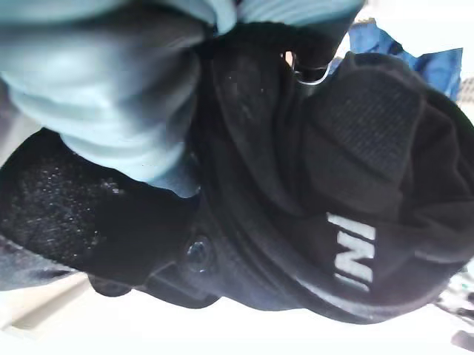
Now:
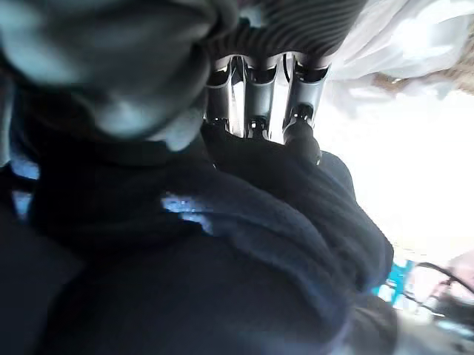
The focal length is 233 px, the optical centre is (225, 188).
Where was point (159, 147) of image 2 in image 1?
moved
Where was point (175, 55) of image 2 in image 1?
on the gripper
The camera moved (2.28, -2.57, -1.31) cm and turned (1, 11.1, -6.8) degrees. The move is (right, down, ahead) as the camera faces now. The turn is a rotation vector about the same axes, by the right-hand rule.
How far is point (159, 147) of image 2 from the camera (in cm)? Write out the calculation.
In image 1: it moved, so can't triangulate
Depth by eye ≈ 6.3 cm
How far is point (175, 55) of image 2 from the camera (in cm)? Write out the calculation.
In image 1: it moves with the camera, so can't triangulate
Depth by eye ≈ 4.8 cm
